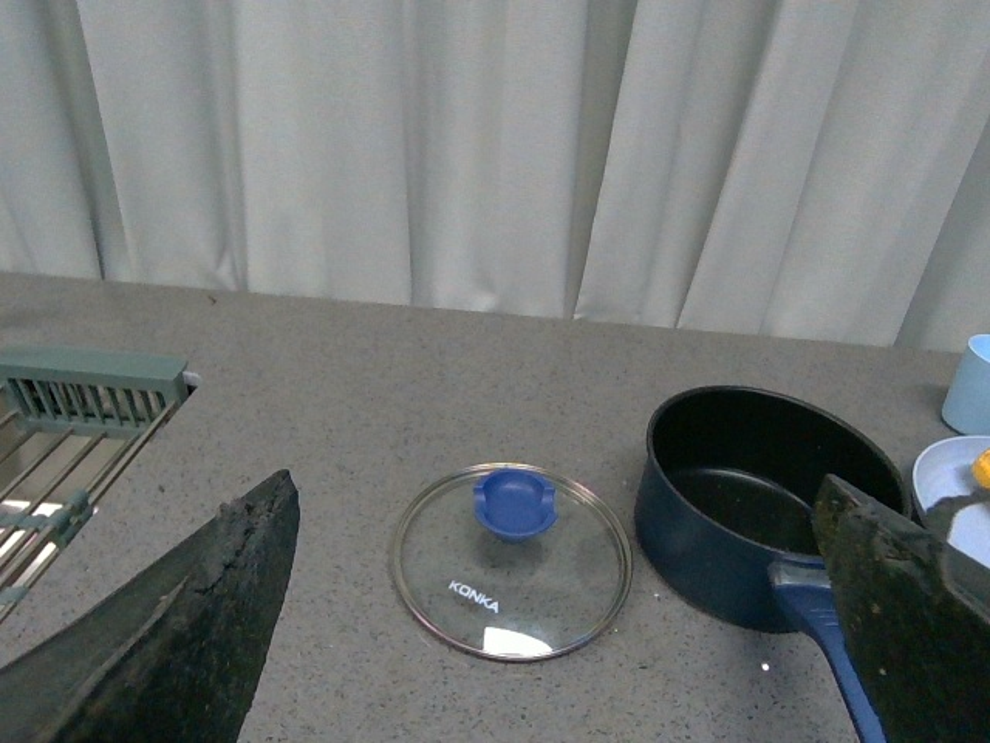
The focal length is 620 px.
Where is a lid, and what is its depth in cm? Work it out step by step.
Position in the image: (511, 562)
Edge pixels: (392, 563), (631, 563)
Span in the image = 631 − 392 = 239 px
Real span ≈ 16.8 cm
Distance = focal length × real span / span in the image = 620 × 16.8 / 239 = 43.6 cm
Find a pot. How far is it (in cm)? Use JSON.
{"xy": [774, 496], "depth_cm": 50.2}
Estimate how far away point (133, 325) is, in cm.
68.1
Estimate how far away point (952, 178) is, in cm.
62.7
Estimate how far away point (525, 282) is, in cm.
72.3
